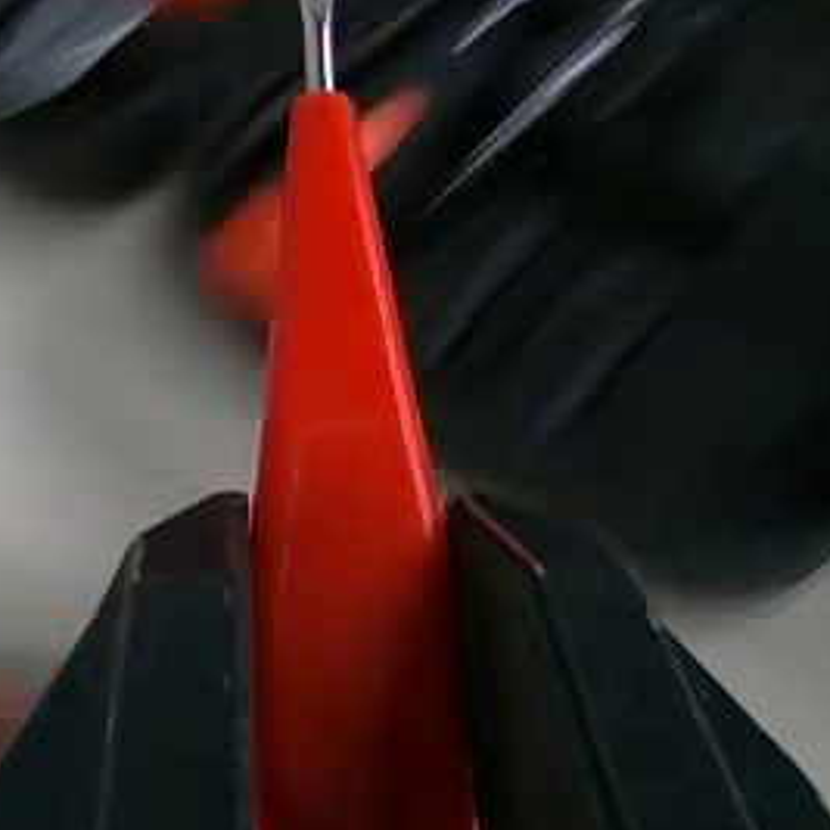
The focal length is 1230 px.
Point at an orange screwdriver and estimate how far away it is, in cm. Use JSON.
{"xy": [343, 660], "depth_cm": 8.5}
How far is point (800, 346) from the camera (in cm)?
21.5
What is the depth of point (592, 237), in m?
0.221
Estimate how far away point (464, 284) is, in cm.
21.5
